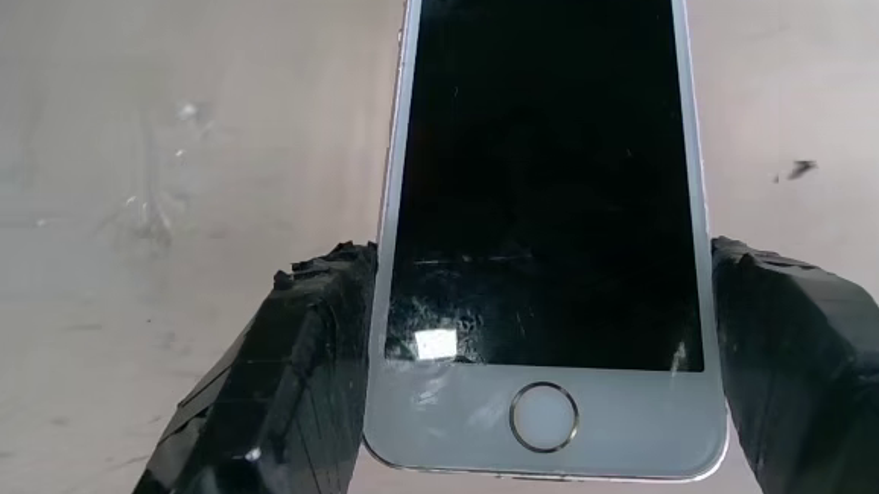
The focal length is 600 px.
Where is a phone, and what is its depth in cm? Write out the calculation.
Pixel: (539, 160)
Endpoints: (386, 178), (703, 186)
Apparent size = sqrt((703 - 386)**2 + (186 - 178)**2) = 317 px
Actual size ~ 5.5 cm
Distance = focal length * actual size / apparent size = 600 * 5.5 / 317 = 10.4 cm
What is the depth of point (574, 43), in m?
0.12
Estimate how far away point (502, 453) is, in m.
0.09
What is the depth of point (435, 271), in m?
0.10
